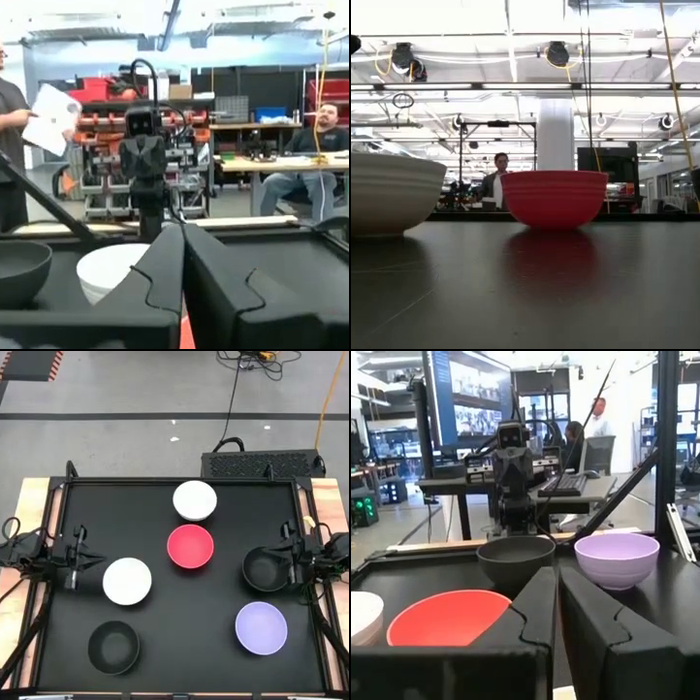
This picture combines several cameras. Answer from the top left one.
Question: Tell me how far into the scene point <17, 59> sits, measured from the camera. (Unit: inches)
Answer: approx. 182.3 in

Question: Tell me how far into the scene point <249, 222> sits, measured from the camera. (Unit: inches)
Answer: approx. 33.2 in

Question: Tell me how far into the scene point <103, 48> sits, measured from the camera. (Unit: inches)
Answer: approx. 187.6 in

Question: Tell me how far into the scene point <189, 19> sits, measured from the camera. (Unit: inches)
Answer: approx. 182.9 in

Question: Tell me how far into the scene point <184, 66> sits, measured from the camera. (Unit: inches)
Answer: approx. 188.7 in

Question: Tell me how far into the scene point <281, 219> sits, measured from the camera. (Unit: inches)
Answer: approx. 33.9 in

